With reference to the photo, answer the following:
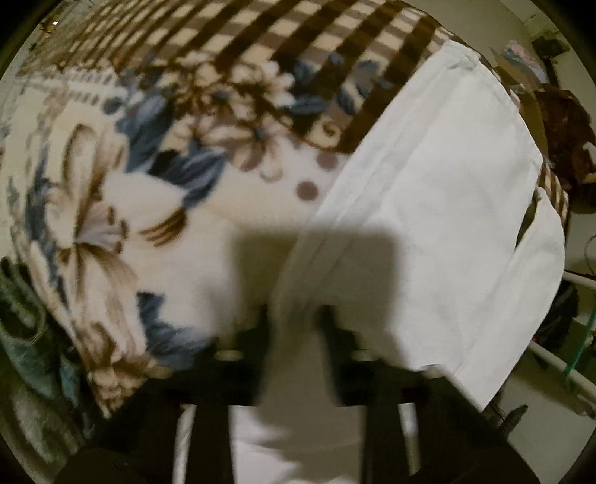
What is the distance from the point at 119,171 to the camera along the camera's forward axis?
0.094 m

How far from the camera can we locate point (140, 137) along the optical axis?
0.090 m

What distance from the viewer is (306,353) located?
0.110 metres

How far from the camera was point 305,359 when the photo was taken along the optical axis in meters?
0.111

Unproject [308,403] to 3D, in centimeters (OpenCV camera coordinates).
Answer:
(0.7, 8.9, 11.6)

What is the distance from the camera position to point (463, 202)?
0.306ft

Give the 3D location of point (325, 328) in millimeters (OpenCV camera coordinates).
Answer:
(13, 33, 98)

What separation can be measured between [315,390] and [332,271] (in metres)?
0.071

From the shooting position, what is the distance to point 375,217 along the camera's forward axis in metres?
0.098

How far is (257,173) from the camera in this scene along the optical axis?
0.096m

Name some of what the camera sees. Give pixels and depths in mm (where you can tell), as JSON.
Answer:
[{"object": "blanket", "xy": [157, 209]}, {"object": "pants", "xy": [428, 231], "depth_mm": 98}]

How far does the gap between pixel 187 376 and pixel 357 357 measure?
6.0cm

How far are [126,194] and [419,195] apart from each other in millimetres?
149

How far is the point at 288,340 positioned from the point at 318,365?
0.074 feet

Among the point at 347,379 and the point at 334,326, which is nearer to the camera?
the point at 347,379

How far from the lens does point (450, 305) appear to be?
107 mm

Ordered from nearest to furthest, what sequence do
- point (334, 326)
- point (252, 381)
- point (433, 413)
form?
1. point (433, 413)
2. point (252, 381)
3. point (334, 326)

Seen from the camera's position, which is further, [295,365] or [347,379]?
[295,365]
